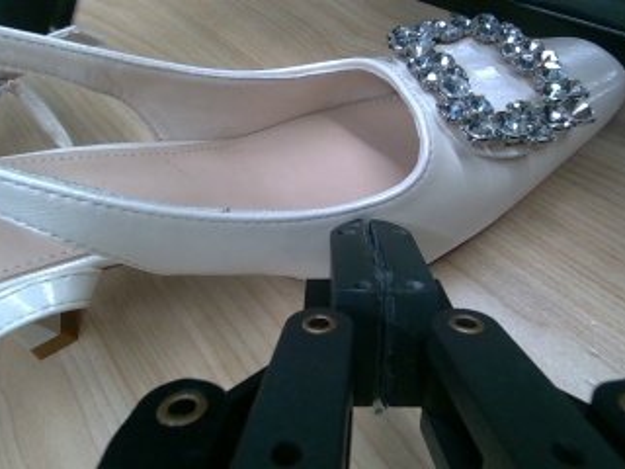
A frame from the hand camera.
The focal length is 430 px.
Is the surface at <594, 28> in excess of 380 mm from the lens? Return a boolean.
False
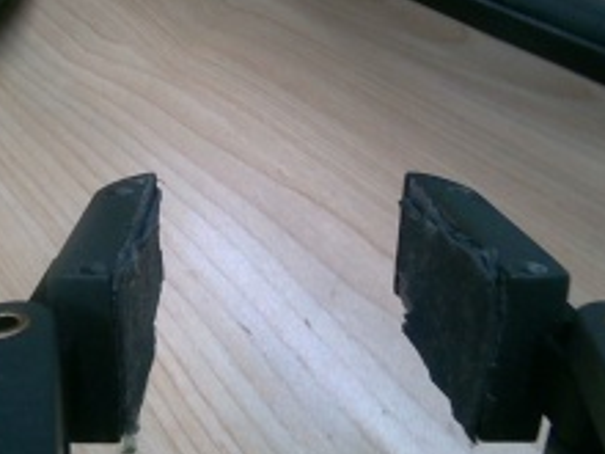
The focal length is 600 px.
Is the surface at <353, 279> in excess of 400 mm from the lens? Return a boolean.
False
